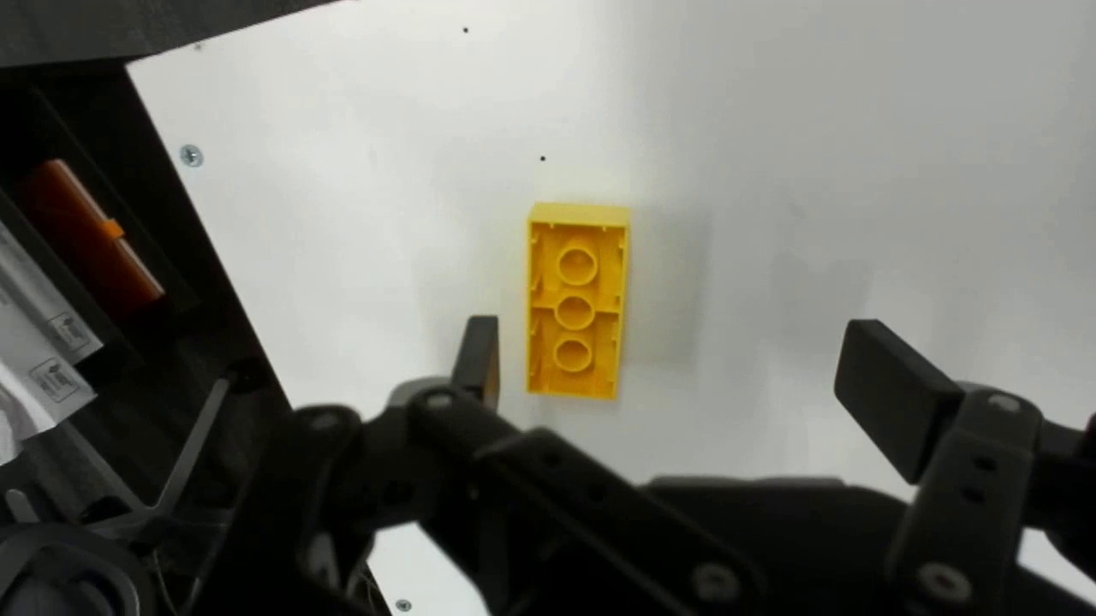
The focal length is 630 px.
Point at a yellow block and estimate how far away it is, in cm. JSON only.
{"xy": [576, 232], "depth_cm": 20.1}
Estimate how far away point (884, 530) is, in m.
0.086
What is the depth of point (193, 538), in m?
1.245
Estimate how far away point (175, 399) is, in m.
1.290
